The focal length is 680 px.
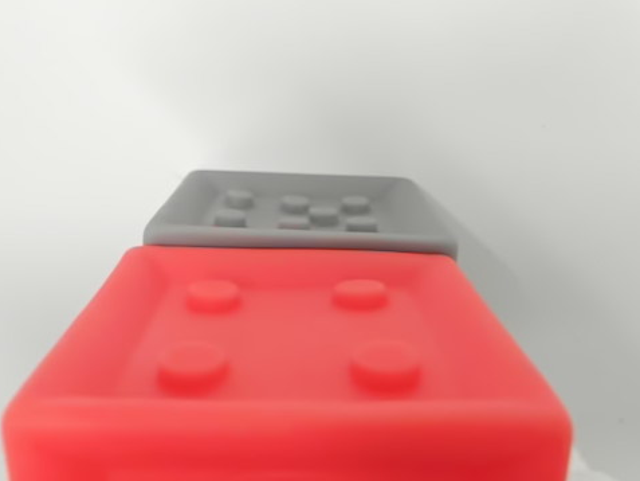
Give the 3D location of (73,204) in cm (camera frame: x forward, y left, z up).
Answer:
(16.5, 6.0, 0.9)

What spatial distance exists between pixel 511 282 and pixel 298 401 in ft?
0.387

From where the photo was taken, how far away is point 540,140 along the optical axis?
164 millimetres

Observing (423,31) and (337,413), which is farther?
(423,31)

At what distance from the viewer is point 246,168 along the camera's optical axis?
0.164m

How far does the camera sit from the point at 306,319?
0.287 ft

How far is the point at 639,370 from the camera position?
181 mm

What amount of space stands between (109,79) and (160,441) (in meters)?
0.114

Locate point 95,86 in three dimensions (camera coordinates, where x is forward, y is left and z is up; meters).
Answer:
(0.158, 0.052, 0.036)

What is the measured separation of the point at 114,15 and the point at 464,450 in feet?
0.419

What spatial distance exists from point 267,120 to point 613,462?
13.2 cm

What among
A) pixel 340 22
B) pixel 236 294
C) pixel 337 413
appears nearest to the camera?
pixel 337 413

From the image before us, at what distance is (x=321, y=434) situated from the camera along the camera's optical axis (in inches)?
2.60

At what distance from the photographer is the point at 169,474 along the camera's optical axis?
0.066m

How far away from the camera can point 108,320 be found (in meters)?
0.082

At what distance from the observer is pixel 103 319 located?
0.083 metres

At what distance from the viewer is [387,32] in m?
0.157

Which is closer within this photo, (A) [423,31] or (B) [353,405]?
(B) [353,405]

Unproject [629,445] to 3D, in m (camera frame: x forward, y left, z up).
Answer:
(0.187, -0.084, -0.056)

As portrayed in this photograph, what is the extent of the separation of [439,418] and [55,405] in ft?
0.123

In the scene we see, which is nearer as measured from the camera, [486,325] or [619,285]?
[486,325]

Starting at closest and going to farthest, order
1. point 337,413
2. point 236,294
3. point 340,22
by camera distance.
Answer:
point 337,413, point 236,294, point 340,22

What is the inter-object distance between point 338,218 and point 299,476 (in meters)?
0.071
